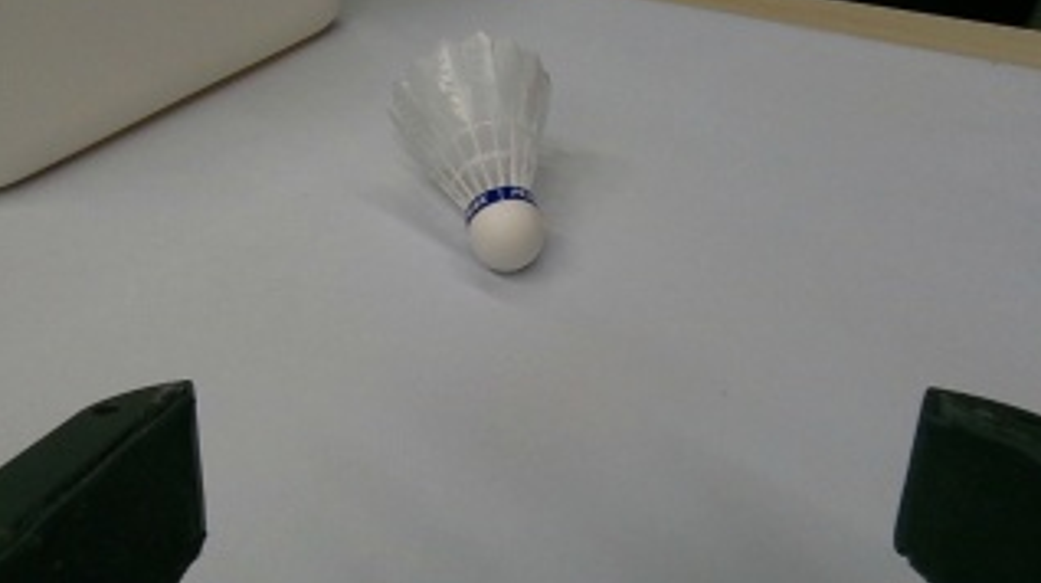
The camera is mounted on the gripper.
Prompt: Which do you think is wider in real life, the stiff rounded cork or the white feathered shuttlecock? Return JSON.
Response: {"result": "white feathered shuttlecock"}

Prompt: In this photo, which way must the white feathered shuttlecock travel vertically to reach the stiff rounded cork: up or down? Return JSON.
Response: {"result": "down"}

